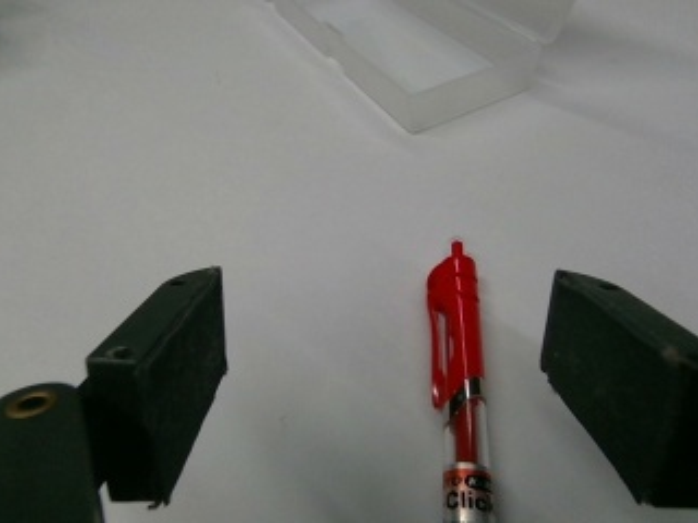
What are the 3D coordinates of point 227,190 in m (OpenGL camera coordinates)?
(-0.053, 0.031, -0.206)

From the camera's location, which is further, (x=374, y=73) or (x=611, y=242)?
(x=374, y=73)

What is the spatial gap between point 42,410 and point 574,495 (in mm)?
117

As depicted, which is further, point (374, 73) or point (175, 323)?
point (374, 73)

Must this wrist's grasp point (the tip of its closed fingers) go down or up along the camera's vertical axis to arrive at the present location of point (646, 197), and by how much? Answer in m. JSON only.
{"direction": "up", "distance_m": 0.031}

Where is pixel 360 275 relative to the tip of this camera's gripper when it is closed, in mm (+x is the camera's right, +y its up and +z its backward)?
(-2, 1, -56)

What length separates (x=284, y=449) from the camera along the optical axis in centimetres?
13.1

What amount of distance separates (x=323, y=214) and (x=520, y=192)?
7.8 centimetres

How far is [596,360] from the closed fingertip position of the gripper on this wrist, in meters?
0.048

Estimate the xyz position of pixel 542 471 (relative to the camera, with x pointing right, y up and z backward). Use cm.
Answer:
(4.9, -5.4, -12.1)

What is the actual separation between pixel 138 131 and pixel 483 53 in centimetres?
18.8

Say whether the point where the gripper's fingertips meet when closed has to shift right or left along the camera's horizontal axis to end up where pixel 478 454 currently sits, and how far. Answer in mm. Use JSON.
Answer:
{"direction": "right", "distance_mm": 26}

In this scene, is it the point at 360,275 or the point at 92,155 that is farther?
the point at 92,155

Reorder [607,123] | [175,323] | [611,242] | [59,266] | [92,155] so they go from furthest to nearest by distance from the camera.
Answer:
[92,155] > [607,123] > [59,266] > [611,242] > [175,323]

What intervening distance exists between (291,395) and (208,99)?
0.185m

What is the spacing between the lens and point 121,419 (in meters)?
0.065

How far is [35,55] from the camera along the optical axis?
12.84 inches

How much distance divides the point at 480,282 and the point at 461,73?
136mm

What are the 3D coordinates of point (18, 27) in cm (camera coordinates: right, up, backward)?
(-26.2, 18.6, -36.6)

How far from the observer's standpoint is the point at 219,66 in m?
0.282

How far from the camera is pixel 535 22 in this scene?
237 millimetres

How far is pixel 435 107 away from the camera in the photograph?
21.3 centimetres

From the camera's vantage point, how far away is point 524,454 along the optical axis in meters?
0.124

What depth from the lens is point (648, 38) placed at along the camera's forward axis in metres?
0.252

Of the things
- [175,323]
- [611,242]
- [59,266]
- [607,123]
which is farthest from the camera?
[607,123]

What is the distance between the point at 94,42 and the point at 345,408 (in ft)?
1.074

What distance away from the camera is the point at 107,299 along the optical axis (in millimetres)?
173
